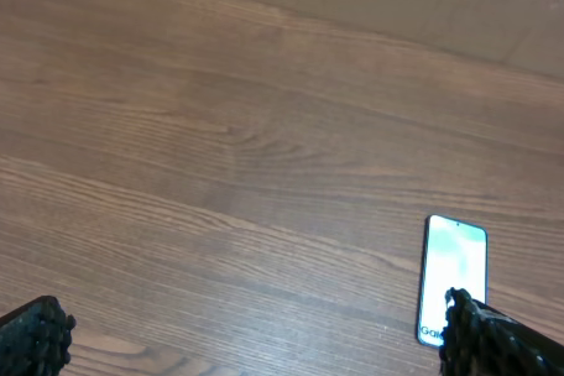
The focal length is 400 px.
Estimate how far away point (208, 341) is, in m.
0.417
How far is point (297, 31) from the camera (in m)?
0.639
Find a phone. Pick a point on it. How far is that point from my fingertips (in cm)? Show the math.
Where the fingertips would meet: at (255, 316), depth ≈ 9.5 cm
Phone: at (454, 239), depth ≈ 49.3 cm
Ahead = object depth - fingertip depth = 49.3 - 9.5 = 39.8 cm
Right of the fingertips ≈ 24.1 cm
Down from the fingertips ≈ 4.7 cm
Total distance = √(ahead² + right² + down²) = √(39.8² + 24.1² + 4.7²) = 46.8 cm
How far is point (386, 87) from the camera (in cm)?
60.5
